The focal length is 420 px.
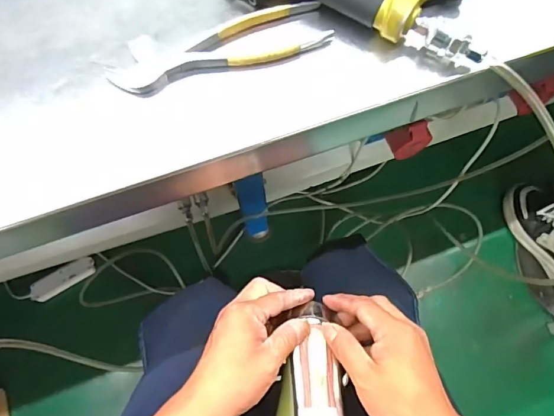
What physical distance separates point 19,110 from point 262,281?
0.884ft

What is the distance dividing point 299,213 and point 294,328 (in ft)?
2.269

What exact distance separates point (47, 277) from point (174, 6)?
818mm

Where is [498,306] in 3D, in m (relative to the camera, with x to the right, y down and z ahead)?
(0.529, 0.236, 1.017)

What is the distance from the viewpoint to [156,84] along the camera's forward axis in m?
0.357

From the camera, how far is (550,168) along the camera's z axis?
1.105m

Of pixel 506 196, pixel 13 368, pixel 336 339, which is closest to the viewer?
pixel 336 339

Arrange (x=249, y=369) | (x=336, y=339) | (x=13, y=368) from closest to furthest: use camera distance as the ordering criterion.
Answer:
1. (x=249, y=369)
2. (x=336, y=339)
3. (x=13, y=368)

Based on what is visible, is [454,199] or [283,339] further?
[454,199]

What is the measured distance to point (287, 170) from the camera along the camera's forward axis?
882 millimetres

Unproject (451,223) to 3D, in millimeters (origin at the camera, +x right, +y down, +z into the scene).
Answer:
(441, 39, 1069)

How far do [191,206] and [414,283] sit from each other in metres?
0.599

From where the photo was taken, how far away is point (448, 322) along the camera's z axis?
100.4 centimetres

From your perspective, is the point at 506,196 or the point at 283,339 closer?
the point at 283,339

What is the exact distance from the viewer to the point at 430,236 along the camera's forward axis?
3.315ft

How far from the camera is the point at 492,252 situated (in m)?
1.043

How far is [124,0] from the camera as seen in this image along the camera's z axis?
38.3 centimetres

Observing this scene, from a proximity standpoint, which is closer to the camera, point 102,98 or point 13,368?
point 102,98

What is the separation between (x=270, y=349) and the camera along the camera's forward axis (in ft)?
1.205

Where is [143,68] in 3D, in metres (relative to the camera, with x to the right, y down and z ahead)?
(-0.115, -0.119, 0.355)

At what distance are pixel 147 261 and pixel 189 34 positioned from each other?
71.6cm

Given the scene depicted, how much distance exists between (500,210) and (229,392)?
95.6cm

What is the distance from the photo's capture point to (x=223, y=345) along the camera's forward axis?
35.1cm
